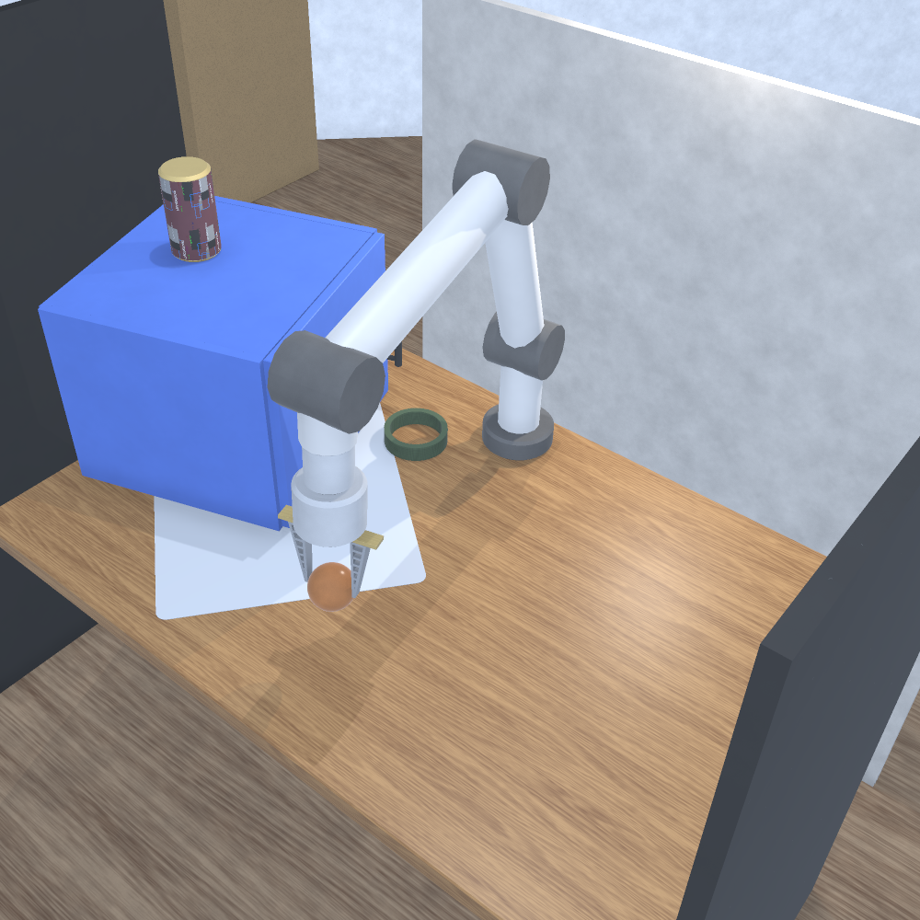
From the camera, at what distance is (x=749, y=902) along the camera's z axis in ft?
3.44

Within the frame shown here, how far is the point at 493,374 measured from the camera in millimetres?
2101

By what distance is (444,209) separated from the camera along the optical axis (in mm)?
1215

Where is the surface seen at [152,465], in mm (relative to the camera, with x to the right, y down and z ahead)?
(-413, 8, 1482)

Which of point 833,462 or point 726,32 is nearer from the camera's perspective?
point 833,462

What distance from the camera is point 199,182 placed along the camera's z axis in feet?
4.58

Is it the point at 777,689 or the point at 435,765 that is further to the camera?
the point at 435,765

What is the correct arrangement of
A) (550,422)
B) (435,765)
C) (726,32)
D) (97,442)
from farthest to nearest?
(726,32) → (550,422) → (97,442) → (435,765)

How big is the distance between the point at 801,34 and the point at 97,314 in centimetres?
342.0

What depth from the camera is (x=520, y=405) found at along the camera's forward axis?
5.090 feet

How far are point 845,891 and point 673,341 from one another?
969 millimetres

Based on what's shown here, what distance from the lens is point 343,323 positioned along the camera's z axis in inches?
43.58

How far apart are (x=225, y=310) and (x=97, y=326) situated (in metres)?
0.15

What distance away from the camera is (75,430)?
1492mm

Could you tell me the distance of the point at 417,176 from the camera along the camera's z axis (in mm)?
3831

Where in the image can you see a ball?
(330, 586)

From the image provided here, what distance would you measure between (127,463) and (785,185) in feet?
3.21

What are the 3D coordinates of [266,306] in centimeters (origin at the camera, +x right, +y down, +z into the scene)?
(-24.3, -19.2, 138.6)
